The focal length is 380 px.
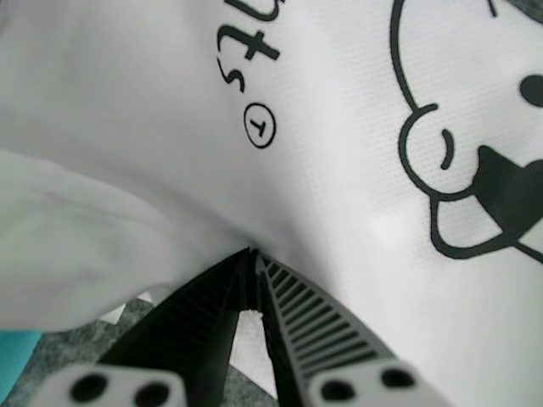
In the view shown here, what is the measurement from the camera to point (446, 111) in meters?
0.138

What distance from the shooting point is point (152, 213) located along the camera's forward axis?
0.148m

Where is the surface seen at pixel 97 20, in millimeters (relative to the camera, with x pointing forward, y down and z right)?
(125, -58, -54)

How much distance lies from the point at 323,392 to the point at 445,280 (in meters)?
0.090

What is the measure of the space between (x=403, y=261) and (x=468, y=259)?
25 millimetres

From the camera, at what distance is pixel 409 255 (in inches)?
5.91

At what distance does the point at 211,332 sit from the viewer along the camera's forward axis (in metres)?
0.107

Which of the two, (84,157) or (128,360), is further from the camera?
(84,157)

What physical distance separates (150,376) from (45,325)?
7.5cm

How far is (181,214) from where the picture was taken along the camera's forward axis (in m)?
0.149

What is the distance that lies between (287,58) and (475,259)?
10.4 cm

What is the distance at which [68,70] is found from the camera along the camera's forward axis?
0.131 metres

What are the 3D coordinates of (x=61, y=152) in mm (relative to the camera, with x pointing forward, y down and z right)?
(140, -17, -73)

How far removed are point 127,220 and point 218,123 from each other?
0.168ft

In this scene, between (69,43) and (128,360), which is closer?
(128,360)

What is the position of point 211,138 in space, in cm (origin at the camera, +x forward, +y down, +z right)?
(13.7, -2.2, -1.9)

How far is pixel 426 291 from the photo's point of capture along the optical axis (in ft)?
0.504

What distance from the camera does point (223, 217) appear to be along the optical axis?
148 mm

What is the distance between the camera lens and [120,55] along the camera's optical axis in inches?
5.06

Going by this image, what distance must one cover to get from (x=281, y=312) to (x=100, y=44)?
0.104m
